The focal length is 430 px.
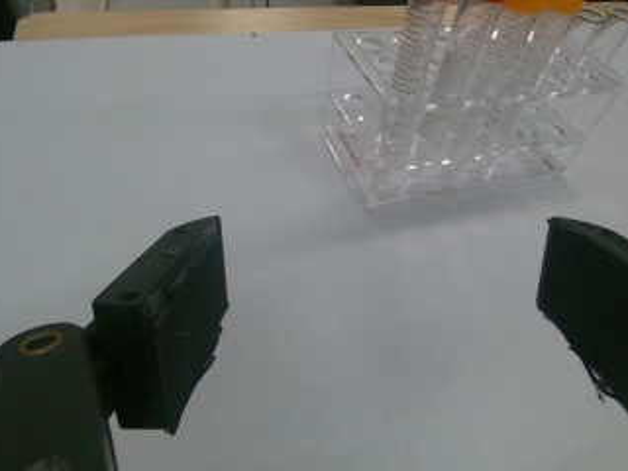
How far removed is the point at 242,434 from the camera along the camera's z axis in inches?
6.55

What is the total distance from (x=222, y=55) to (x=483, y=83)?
0.740 feet

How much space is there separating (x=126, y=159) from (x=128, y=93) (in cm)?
7.5

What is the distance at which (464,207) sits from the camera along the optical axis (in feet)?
0.862

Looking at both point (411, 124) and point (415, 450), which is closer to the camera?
point (415, 450)

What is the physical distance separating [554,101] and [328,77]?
0.179 meters

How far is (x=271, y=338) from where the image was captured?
7.64 inches

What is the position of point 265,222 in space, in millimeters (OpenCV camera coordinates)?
(-26, -7, 240)

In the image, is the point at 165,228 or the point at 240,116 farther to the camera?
the point at 240,116

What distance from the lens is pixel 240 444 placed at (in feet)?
0.538

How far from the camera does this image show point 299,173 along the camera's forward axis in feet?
0.886

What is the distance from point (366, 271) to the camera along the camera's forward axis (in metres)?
0.223

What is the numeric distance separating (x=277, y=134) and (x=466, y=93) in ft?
0.425

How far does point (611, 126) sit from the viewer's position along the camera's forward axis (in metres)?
0.342

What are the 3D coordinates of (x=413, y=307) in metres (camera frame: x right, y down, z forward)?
(0.050, 0.036, 0.211)

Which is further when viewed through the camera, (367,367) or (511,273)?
(511,273)

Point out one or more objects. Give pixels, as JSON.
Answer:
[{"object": "clear plastic rack", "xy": [473, 126]}]

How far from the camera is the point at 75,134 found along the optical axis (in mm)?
277
